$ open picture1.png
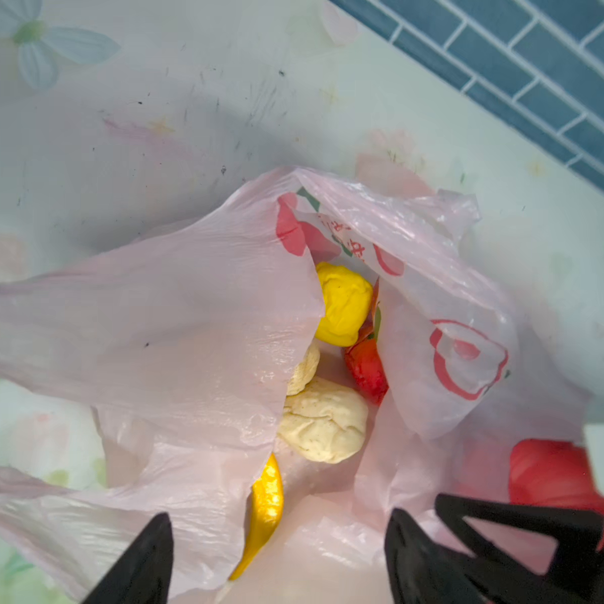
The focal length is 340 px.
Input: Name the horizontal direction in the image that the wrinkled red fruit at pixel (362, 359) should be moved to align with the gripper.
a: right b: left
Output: b
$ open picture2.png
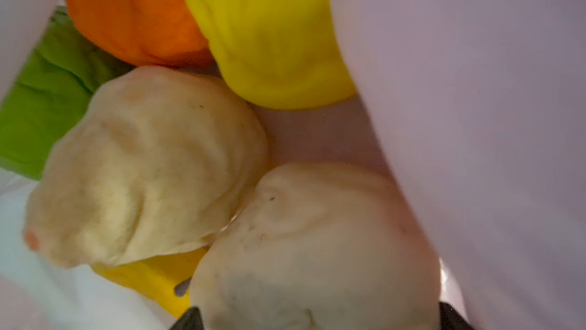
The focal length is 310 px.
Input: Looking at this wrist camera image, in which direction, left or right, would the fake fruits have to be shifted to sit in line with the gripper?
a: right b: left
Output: a
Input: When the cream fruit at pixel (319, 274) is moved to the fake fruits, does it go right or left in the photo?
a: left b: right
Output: a
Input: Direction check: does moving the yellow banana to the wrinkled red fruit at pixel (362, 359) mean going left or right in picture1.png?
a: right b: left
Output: a
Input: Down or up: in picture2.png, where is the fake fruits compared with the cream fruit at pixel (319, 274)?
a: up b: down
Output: a
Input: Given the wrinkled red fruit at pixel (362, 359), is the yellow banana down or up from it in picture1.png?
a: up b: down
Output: b
